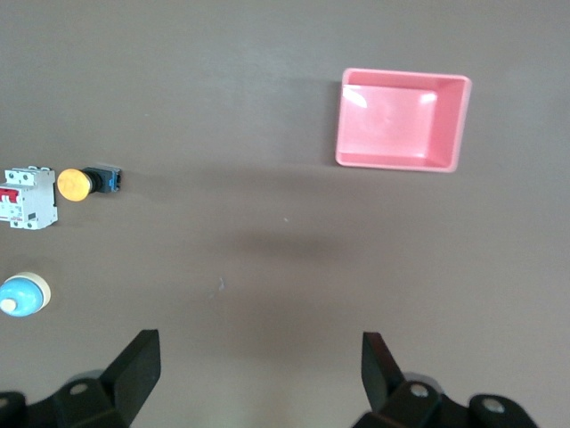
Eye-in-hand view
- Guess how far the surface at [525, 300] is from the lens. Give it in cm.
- 54.1 cm.
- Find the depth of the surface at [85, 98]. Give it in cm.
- 45.9 cm.
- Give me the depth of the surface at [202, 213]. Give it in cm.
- 50.1 cm.
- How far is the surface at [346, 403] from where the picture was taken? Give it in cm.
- 58.7 cm.
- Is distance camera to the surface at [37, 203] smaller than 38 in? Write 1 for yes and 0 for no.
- 1
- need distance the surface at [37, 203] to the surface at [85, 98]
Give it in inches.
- 6.1 in.
